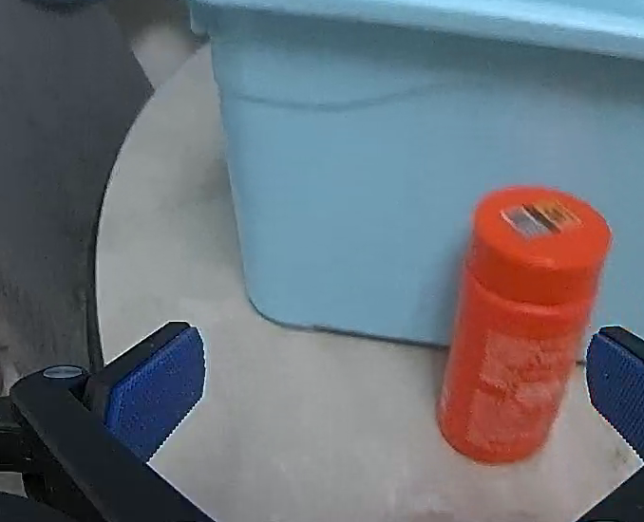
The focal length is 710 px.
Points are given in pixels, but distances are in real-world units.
Straight-line distance, point [498, 512] to point [170, 400]?
Answer:
approx 18.4 cm
Work out how far point [170, 400] is from the camera's viewpoint.
Answer:
12.9 cm from the camera.
I'm wondering how far point [496, 29] is from point [380, 473].
Answer:
About 17.8 cm apart.
Tell me if point [380, 473] is beyond 40 cm from the camera.
Answer:
No.
point [638, 222] further from lens than point [145, 381]
Answer:
Yes.
Quick one: point [496, 29] nearer the lens than point [316, 319]?
Answer:
Yes.
How far from the camera would you say point [498, 512] is?
Answer:
It's 26.7 cm away.
Can you estimate how far point [638, 222] is from point [145, 381]?
Answer:
21.7 cm
